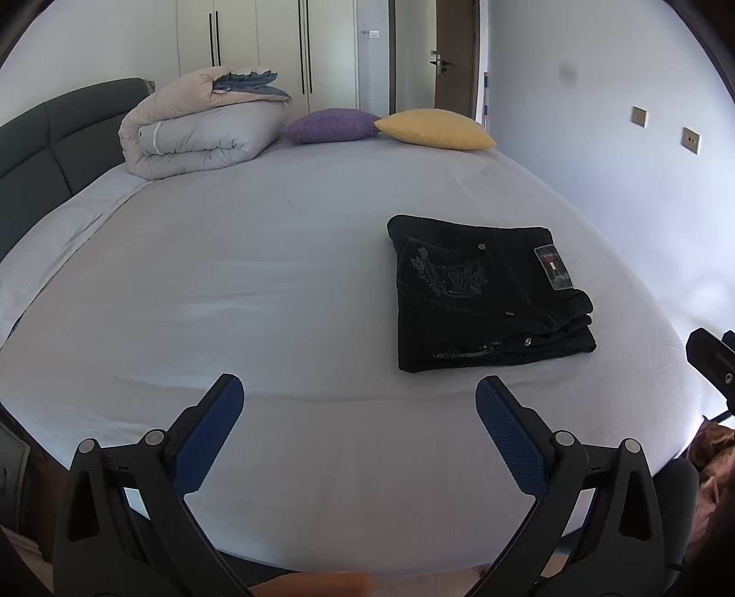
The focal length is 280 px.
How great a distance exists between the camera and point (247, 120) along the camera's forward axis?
0.77m

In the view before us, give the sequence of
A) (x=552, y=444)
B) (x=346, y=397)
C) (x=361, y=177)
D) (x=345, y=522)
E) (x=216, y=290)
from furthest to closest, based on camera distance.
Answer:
(x=361, y=177)
(x=216, y=290)
(x=346, y=397)
(x=345, y=522)
(x=552, y=444)

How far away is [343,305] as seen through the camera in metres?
0.35

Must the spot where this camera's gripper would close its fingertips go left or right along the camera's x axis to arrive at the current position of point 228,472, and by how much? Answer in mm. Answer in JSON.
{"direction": "left", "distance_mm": 118}

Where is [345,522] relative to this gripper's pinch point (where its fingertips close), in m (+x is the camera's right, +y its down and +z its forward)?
(-0.014, 0.135, 0.042)

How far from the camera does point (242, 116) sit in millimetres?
758

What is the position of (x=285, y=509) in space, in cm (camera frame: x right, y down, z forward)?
(-6.3, 16.6, 17.9)

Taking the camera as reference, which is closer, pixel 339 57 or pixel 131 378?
pixel 131 378

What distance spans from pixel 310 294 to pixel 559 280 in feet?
1.11

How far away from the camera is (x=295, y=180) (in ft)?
2.21

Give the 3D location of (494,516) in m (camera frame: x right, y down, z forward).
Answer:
(0.107, 0.174, 0.165)

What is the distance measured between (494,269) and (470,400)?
0.18 m

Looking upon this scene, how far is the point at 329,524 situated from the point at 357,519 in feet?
0.07

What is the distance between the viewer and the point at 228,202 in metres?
0.61

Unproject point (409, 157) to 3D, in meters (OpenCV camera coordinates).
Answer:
(0.138, -0.441, 0.781)

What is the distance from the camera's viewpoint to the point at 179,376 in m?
0.28

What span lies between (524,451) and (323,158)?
2.911 feet

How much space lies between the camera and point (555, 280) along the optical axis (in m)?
0.32

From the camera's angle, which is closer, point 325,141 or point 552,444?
point 552,444

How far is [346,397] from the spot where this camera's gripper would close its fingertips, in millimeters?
143

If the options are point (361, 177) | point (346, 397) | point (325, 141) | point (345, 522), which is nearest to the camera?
point (345, 522)

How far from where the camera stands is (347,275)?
1.299 feet

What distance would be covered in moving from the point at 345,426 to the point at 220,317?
0.735ft

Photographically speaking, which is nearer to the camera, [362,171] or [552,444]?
[552,444]

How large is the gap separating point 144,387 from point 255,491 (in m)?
0.20

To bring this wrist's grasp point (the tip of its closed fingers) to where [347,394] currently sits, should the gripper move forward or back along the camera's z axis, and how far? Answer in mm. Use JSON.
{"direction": "forward", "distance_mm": 133}

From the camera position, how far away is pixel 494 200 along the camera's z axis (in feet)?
1.85
